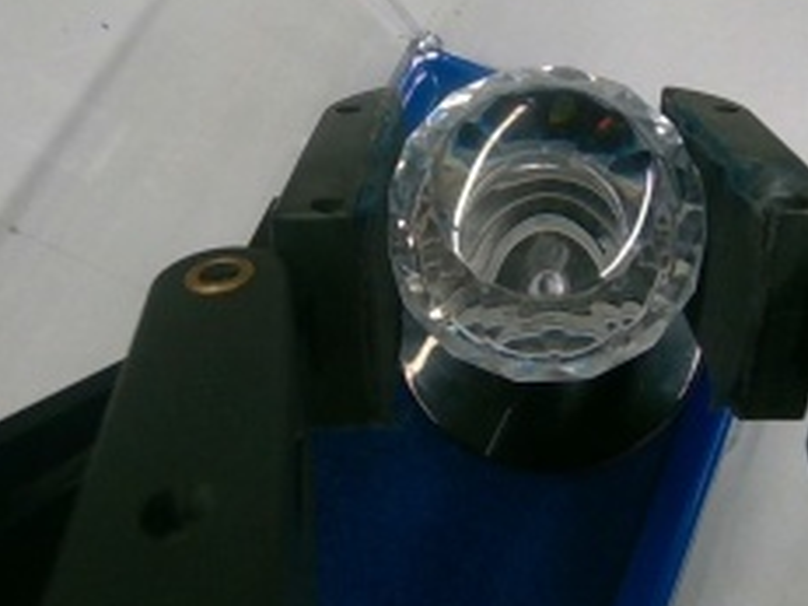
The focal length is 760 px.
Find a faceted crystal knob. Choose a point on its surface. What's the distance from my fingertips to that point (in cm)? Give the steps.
Where the fingertips would meet: at (527, 170), depth ≈ 10.8 cm
Faceted crystal knob: at (547, 194), depth ≈ 9.6 cm
Forward = object depth - fingertip depth = 9.6 - 10.8 = -1.2 cm
Right of the fingertips ≈ 0.2 cm
Down from the fingertips ≈ 0.3 cm
Straight-line distance = sqrt(forward^2 + right^2 + down^2) = sqrt((-1.2)^2 + 0.2^2 + 0.3^2) = 1.3 cm
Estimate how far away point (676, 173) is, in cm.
9.3
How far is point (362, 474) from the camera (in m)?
0.131
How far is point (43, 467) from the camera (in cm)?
6.8
